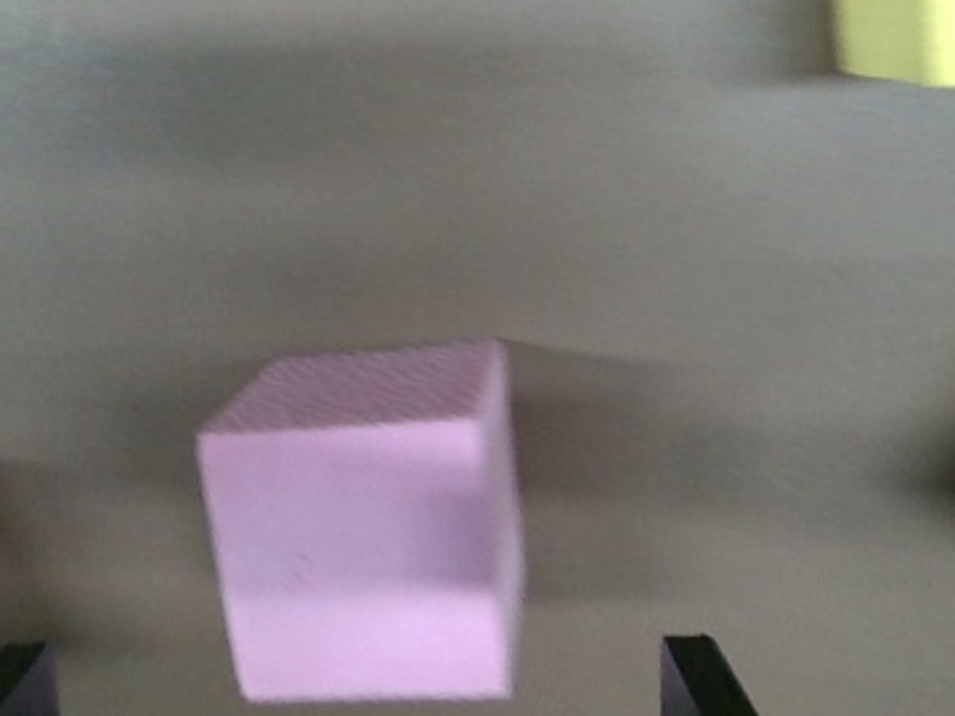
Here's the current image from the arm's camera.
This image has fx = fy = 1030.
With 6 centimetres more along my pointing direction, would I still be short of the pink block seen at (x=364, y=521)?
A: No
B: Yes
A
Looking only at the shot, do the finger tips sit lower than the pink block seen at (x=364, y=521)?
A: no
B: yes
B
